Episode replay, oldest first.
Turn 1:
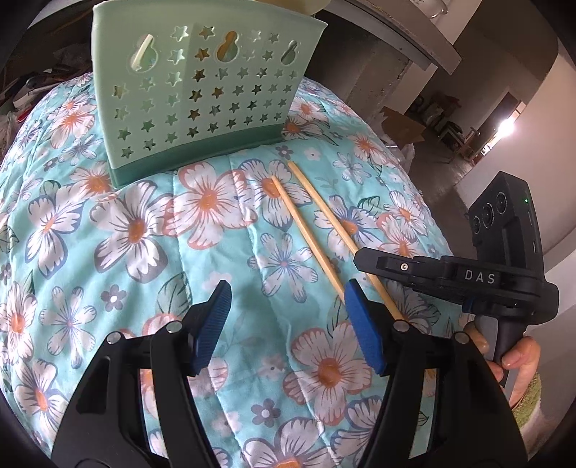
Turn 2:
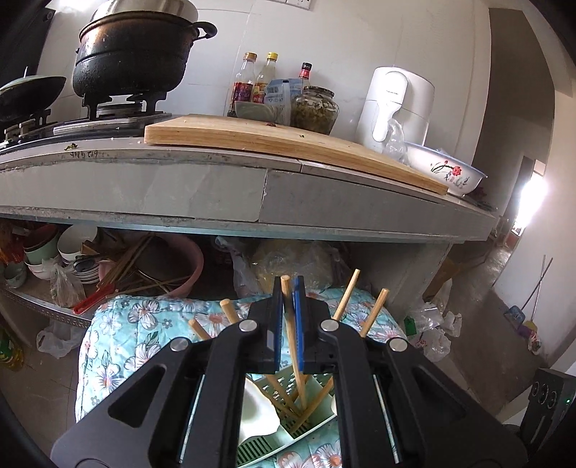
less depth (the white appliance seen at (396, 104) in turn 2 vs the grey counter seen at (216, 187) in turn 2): The grey counter
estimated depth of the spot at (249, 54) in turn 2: 53 centimeters
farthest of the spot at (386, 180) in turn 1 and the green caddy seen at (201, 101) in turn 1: The spot at (386, 180) in turn 1
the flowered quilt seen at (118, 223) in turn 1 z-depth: 12 centimeters
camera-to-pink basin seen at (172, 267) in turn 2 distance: 50 centimeters
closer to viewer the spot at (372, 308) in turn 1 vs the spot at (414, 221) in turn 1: The spot at (372, 308) in turn 1
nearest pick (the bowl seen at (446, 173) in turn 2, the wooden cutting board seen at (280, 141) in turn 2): The wooden cutting board
